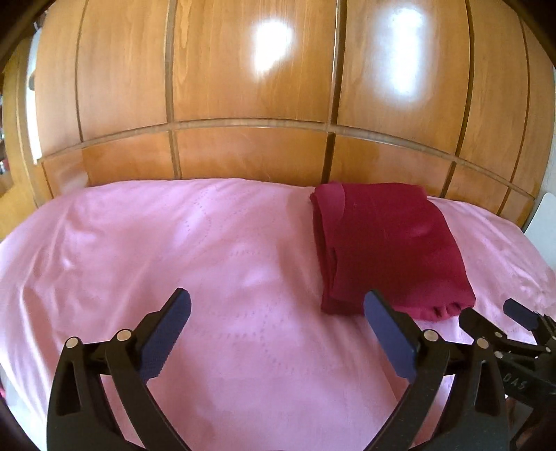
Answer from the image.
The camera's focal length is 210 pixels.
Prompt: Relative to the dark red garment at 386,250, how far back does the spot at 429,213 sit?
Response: 3.9 centimetres

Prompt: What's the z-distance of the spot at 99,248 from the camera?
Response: 26.1 centimetres

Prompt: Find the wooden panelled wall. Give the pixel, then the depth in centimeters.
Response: 250,76, 37.0 centimetres

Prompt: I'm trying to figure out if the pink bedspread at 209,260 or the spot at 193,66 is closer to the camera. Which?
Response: the pink bedspread at 209,260

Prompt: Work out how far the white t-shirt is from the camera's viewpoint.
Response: I don't see the white t-shirt anywhere in the frame.

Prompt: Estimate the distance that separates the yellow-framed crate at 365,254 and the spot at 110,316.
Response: I don't see a yellow-framed crate.

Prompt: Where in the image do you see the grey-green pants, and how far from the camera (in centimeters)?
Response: This photo doesn't show any grey-green pants.

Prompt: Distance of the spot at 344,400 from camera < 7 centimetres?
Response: nope

